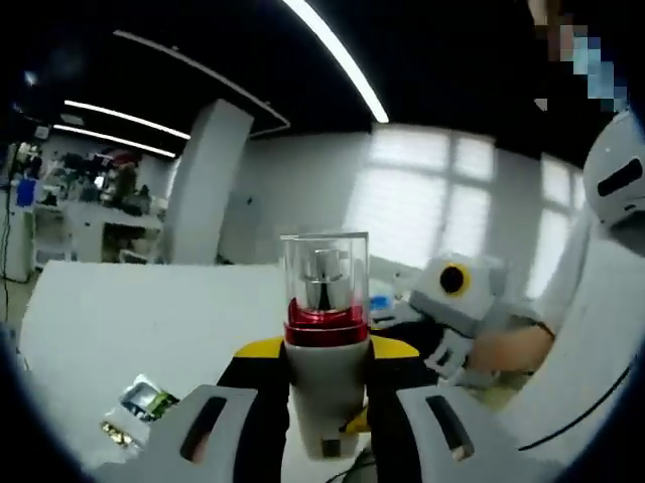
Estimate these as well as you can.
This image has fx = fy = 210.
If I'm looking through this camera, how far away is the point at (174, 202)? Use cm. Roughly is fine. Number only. 243
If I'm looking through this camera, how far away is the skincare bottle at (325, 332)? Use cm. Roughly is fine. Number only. 8
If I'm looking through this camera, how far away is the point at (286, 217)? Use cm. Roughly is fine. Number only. 319
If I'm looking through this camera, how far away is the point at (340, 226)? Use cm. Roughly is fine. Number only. 279
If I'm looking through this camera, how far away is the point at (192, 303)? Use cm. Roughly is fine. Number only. 68
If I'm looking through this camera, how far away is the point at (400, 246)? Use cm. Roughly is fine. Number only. 242
